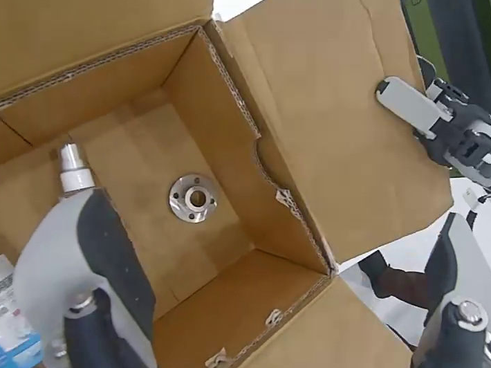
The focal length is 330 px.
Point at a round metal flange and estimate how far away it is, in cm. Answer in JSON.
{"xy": [194, 193], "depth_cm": 36.8}
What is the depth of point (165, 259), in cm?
35.7
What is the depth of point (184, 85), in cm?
31.2
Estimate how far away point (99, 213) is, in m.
0.104
